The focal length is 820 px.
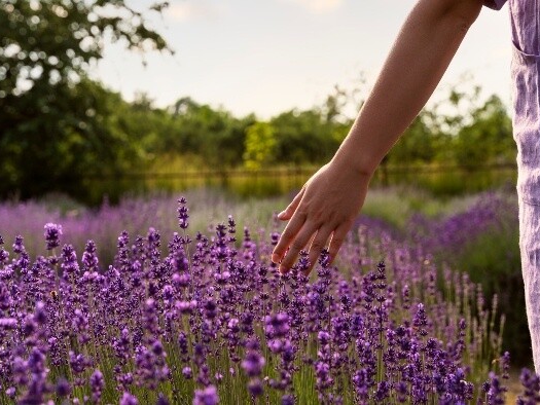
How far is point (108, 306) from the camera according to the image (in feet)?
10.1

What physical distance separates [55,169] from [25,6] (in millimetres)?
3442

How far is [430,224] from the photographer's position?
9467 millimetres

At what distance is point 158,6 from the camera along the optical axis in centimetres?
1257

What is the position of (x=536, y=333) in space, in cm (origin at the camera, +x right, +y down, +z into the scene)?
(63, 31, 196)

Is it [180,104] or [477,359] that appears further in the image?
[180,104]

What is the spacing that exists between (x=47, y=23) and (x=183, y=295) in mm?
15411

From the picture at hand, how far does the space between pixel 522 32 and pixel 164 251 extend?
5.02 m

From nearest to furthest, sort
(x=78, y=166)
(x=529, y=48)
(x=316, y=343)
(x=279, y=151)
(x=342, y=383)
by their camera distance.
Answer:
(x=529, y=48)
(x=342, y=383)
(x=316, y=343)
(x=78, y=166)
(x=279, y=151)

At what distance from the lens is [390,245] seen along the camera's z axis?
23.4 feet

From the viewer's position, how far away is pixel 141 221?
26.5 ft

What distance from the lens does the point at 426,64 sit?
72.5 inches

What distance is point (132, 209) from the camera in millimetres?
10024

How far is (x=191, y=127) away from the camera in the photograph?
39279mm

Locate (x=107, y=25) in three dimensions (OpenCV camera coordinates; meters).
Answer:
(-3.18, -3.47, 16.02)

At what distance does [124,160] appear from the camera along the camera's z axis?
18.9m

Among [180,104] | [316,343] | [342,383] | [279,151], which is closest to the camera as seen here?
[342,383]

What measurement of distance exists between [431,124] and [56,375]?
18599 millimetres

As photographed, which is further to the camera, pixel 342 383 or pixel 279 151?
pixel 279 151

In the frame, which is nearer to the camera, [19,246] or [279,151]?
[19,246]

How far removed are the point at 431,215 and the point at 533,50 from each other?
375 inches

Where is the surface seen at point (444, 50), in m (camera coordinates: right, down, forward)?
(0.39, -0.34, 1.85)

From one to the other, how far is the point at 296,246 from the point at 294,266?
844 mm
